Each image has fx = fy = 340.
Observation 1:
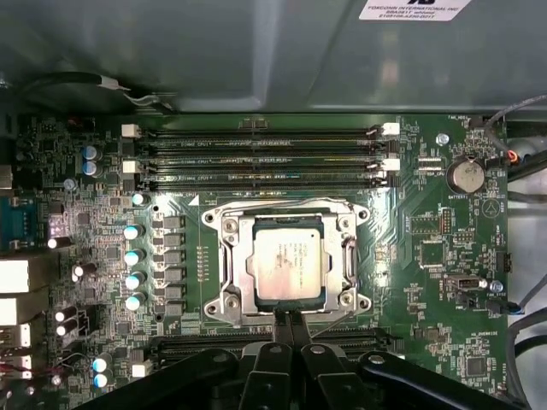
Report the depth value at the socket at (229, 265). around 20.5 centimetres
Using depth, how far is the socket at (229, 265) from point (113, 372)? around 9.9 centimetres
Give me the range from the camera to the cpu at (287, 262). around 20.4 centimetres
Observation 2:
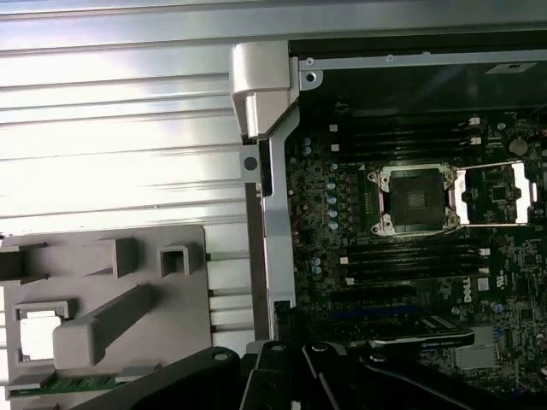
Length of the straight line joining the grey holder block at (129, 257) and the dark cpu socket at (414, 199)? around 30.7 centimetres
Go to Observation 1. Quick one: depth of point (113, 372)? around 20.7 centimetres
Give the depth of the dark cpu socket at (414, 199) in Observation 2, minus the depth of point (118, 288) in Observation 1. 15.2 centimetres
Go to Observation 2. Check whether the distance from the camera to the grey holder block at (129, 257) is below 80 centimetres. yep
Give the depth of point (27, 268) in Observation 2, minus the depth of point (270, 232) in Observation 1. 15.7 centimetres
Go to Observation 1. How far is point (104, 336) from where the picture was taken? around 20.7 centimetres
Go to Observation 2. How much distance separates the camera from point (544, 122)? around 36.7 centimetres
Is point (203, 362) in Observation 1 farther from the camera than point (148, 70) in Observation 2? nope
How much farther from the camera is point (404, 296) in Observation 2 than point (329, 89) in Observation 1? 18.6 centimetres
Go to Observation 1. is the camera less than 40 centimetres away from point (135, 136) yep
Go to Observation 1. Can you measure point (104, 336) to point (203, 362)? around 13.6 centimetres
